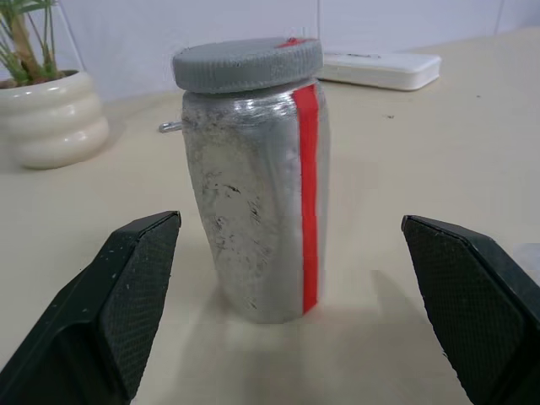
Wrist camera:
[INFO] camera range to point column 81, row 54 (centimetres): 52
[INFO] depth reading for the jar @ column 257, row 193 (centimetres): 10
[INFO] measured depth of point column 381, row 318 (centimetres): 13
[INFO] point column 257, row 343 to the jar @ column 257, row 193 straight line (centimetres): 7
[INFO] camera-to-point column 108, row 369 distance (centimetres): 6
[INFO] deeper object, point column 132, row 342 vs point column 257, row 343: point column 257, row 343
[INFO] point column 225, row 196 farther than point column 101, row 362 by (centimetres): 4
